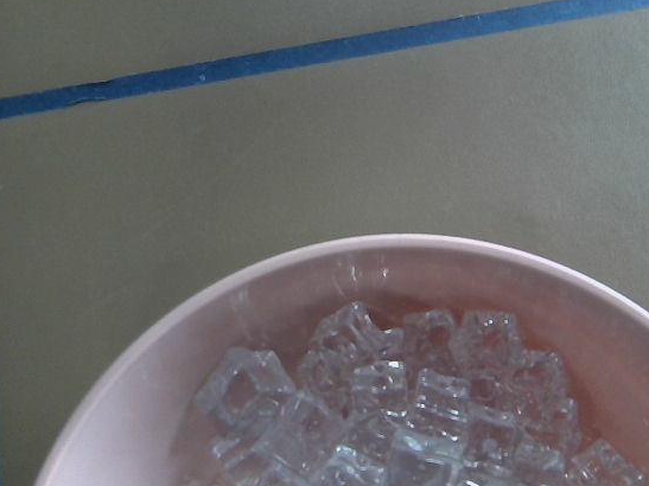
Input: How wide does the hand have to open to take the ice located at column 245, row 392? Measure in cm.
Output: 2.8 cm
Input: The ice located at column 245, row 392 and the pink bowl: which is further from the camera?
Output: the ice
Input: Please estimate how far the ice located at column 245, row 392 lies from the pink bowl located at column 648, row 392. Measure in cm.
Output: 13.1 cm
